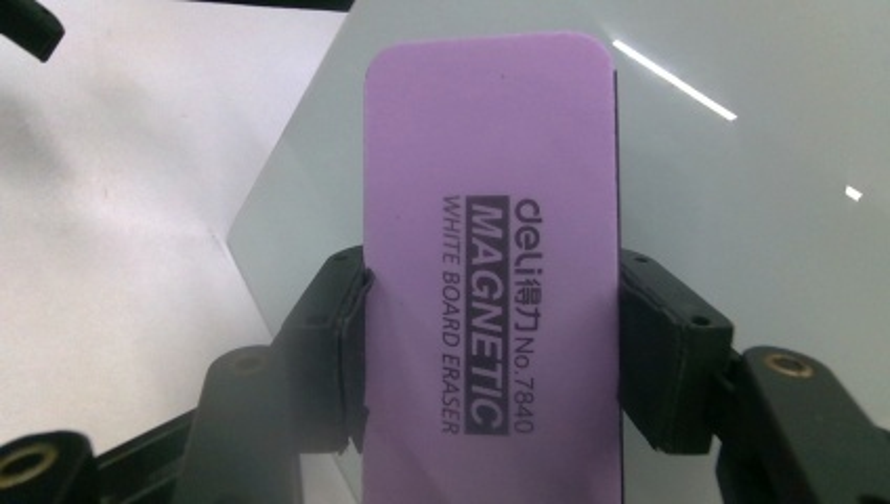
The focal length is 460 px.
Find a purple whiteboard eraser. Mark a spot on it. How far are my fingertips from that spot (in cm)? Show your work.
Where the fingertips would meet: pixel (480, 286), depth ~ 11.2 cm
Purple whiteboard eraser: pixel (492, 431), depth ~ 8.0 cm
Ahead = object depth - fingertip depth = 8.0 - 11.2 = -3.2 cm
Right of the fingertips ~ 0.0 cm
Down from the fingertips ~ 2.3 cm
Straight-line distance = sqrt(ahead**2 + right**2 + down**2) = sqrt((-3.2)**2 + 0.0**2 + 2.3**2) = 3.9 cm
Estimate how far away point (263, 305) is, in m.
0.220
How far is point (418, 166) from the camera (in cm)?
8.4
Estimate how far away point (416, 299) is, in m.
0.084
